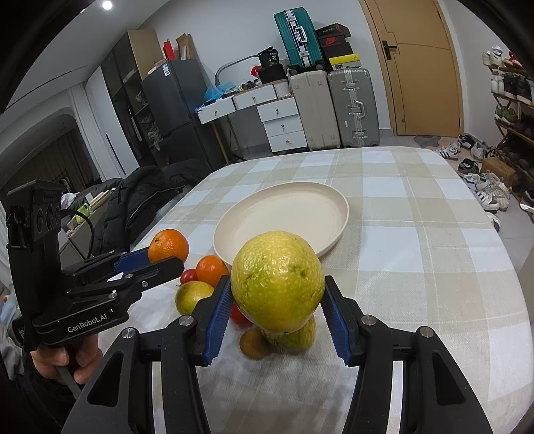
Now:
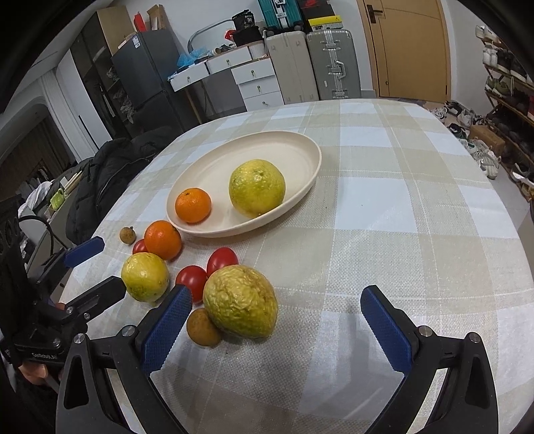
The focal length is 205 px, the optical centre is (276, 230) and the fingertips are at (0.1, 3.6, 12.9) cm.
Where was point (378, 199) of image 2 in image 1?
[393, 245]
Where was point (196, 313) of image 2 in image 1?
[249, 331]
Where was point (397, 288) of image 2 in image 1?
[405, 315]
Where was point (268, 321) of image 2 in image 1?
[310, 338]
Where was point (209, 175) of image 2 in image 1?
[250, 216]
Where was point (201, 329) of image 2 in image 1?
[251, 344]
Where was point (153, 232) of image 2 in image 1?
[206, 265]
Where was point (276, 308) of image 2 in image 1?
[315, 329]
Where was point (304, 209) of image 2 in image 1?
[334, 253]
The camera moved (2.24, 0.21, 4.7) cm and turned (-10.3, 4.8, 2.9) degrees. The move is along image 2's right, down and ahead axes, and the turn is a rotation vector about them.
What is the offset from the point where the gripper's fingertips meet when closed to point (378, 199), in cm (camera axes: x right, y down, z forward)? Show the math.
In image 1: (393, 245)
Lens distortion: too large to triangulate
Depth by eye ≈ 18.7 cm
Right of the camera ≈ 10.3 cm
Down from the camera ≈ -3.2 cm
From the fingertips = (right, down, depth) - fingertips = (10.3, -3.2, 18.7) - (0.1, 3.6, 12.9) = (10.2, -6.8, 5.8) cm
Is that point where the fingertips would close? no
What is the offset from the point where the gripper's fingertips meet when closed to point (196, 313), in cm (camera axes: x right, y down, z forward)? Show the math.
In image 1: (249, 331)
Lens distortion: too large to triangulate
Depth by eye ≈ 13.0 cm
Right of the camera ≈ -5.7 cm
Down from the camera ≈ 5.9 cm
From the fingertips = (right, down, depth) - fingertips = (-5.7, 5.9, 13.0) - (0.1, 3.6, 12.9) = (-5.8, 2.3, 0.1) cm
Is that point where the fingertips would close? no
